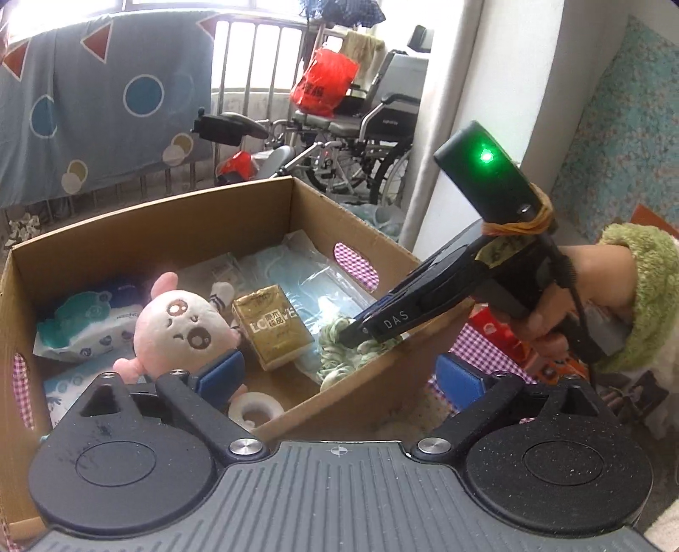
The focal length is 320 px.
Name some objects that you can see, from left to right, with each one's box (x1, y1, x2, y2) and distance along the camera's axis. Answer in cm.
- cardboard box: [0, 178, 471, 541]; 29.7 cm
- blue face mask package: [34, 284, 143, 363]; 22.7 cm
- pink plush toy: [113, 273, 240, 383]; 21.7 cm
- red package: [216, 151, 254, 180]; 129.6 cm
- white tape roll: [228, 392, 285, 431]; 24.4 cm
- gold tissue pack: [233, 284, 314, 371]; 27.7 cm
- blue face mask package: [239, 231, 374, 383]; 35.9 cm
- red plastic bag: [290, 48, 359, 116]; 112.8 cm
- wheelchair: [292, 50, 428, 205]; 111.2 cm
- red package: [469, 306, 589, 384]; 72.1 cm

